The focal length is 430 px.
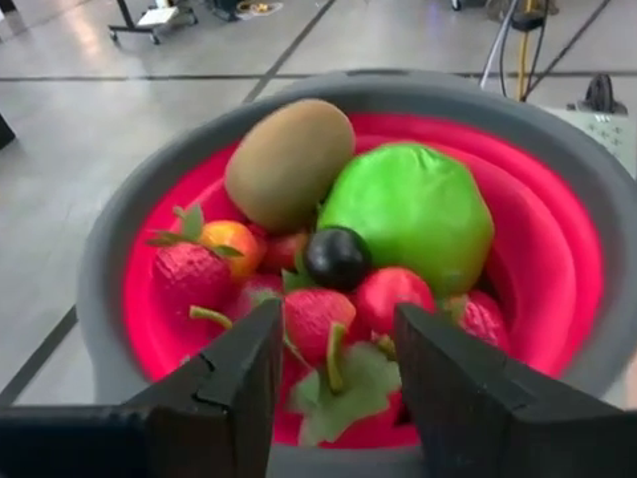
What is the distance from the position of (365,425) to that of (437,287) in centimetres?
6.6

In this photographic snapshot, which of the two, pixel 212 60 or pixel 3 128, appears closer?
pixel 3 128

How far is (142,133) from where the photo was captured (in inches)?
94.43

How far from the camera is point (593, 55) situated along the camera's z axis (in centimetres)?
243.7

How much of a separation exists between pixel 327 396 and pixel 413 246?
0.07m

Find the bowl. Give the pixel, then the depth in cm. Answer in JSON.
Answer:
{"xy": [615, 239], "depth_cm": 14.1}

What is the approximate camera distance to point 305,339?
0.13 meters

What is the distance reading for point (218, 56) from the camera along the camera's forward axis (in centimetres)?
307.6

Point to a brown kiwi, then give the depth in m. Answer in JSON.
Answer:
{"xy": [285, 158], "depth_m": 0.196}

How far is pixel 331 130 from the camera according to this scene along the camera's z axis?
0.677 ft

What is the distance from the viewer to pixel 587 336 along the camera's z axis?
0.397ft

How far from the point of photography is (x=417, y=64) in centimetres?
265.2

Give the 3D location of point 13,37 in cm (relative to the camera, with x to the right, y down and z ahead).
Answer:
(-292.1, -192.7, 396.1)

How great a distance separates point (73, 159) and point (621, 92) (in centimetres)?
282.5

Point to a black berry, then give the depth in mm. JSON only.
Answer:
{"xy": [337, 255], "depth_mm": 151}

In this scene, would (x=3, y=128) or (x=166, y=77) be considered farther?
(x=166, y=77)

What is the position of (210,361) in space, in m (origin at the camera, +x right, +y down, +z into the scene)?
(-0.018, 0.021, 0.071)

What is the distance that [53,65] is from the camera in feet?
10.97

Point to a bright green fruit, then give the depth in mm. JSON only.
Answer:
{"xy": [410, 211], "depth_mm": 166}

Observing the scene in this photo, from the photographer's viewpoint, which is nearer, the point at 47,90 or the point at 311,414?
the point at 311,414

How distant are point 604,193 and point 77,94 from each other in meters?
3.38
